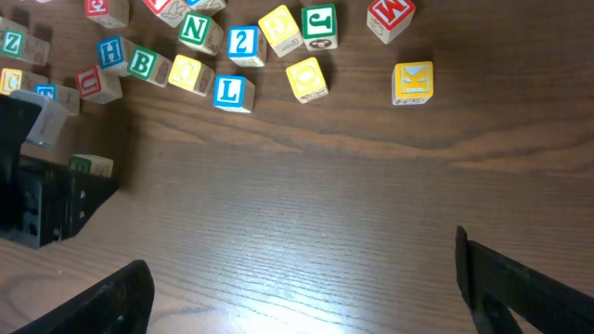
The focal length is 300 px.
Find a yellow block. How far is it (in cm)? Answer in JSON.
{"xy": [184, 73], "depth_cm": 29.8}
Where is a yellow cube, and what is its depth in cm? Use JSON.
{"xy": [413, 73], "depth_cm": 25.2}
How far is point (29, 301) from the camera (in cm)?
37.6
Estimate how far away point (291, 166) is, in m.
0.31
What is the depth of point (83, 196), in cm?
28.6
